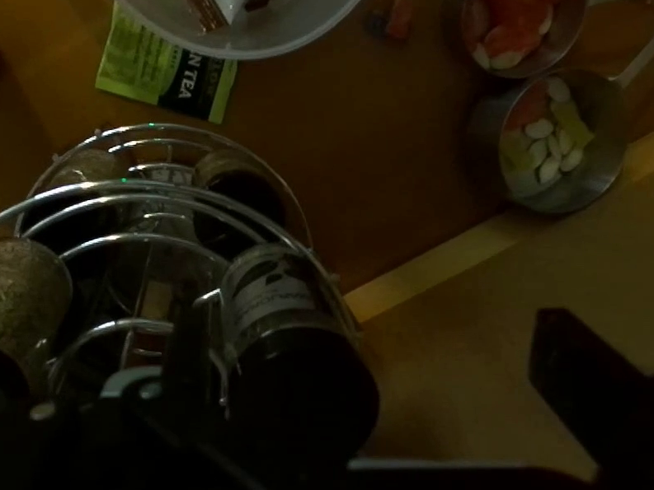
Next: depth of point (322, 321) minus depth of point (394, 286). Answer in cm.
-23

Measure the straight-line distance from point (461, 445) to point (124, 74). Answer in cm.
27

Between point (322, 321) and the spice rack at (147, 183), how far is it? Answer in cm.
9

